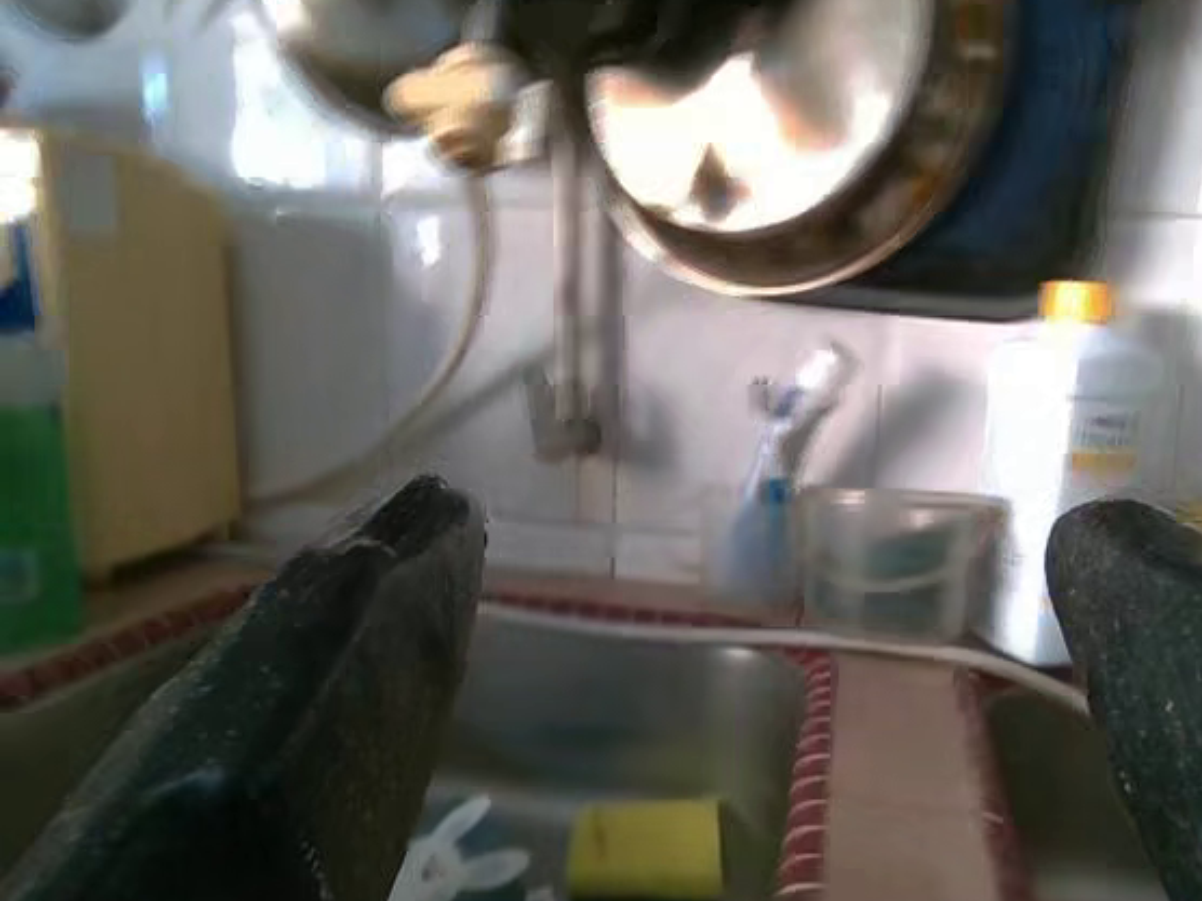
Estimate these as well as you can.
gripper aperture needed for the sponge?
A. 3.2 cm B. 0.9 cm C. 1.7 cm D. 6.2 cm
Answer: D. 6.2 cm
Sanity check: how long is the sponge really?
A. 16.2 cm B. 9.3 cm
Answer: B. 9.3 cm
